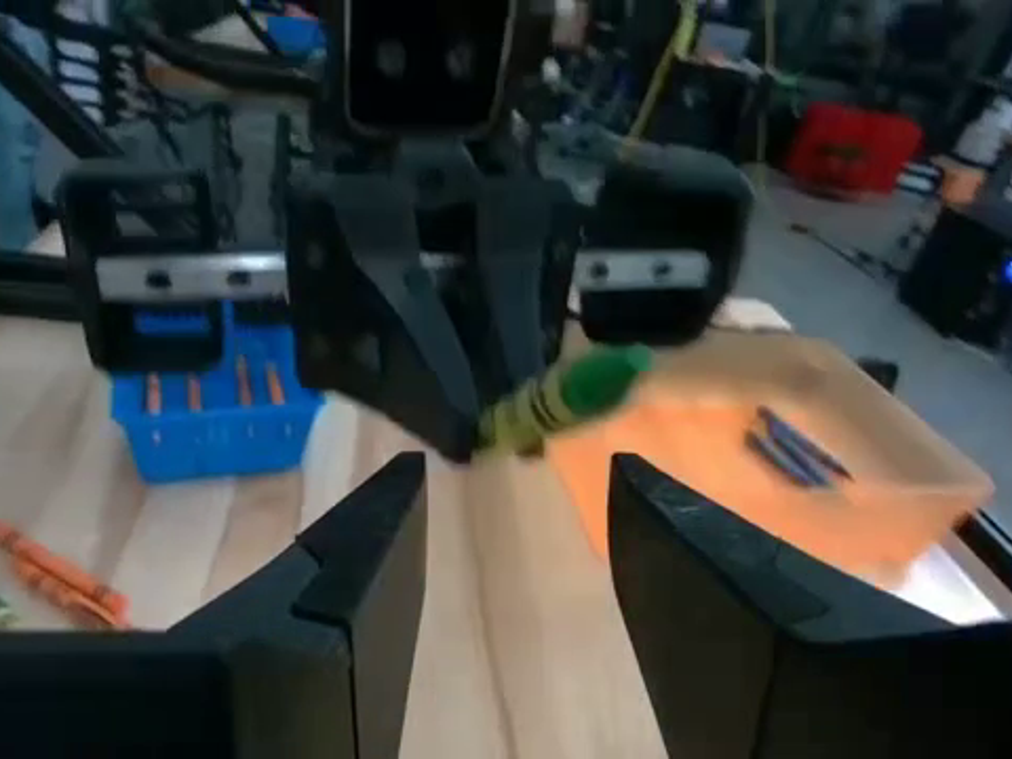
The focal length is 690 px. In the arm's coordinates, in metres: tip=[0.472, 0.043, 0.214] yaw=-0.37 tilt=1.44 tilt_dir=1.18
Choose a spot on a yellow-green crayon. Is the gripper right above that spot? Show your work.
Yellow-green crayon: pixel (580, 391)
Going straight down, the gripper lands at: (532, 490)
Error right in the picture ≈ 0.004 m
Error up in the picture ≈ 0.003 m
Picture right, in the arm's axes = (cos(yaw), sin(yaw)) = (cos(-0.37), sin(-0.37)) = (0.932, -0.362)
Picture up, in the arm's axes = (-sin(yaw), cos(yaw)) = (0.362, 0.932)
Move = error right × picture right + error up × picture up = 0.004 × (0.932, -0.362) + 0.003 × (0.362, 0.932) = (0.005, 0.001) m
Goal = tip + move = (0.472, 0.043) + (0.005, 0.001) = (0.477, 0.044) m
Distance to move = √(0.005² + 0.001²) = 0.005 m
Lined up (within 0.02 m)? 0.005 < 0.02, so yes
